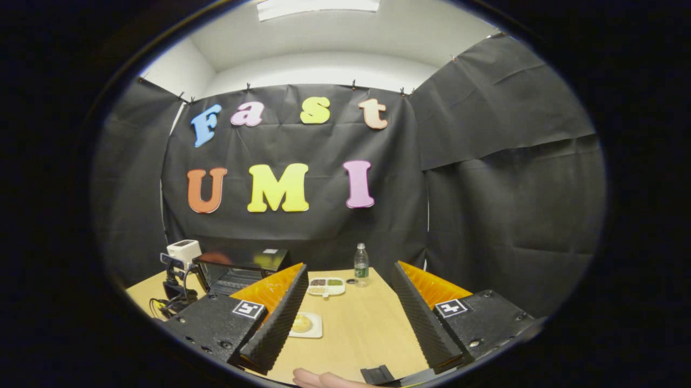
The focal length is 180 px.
<question>What's the camera's distance to the surface at (356, 149) in m?</question>
<answer>1.006 metres</answer>
<question>What's the camera's distance to the surface at (330, 127) in m?</question>
<answer>1.004 metres</answer>
<question>the depth at the surface at (320, 211) in m?</question>
<answer>0.919 metres</answer>
<question>How far is the surface at (330, 127) from the surface at (356, 149) in m?</question>
<answer>0.226 metres</answer>
<question>So how far is the surface at (320, 211) from the surface at (250, 171) in m?</question>
<answer>0.487 metres</answer>
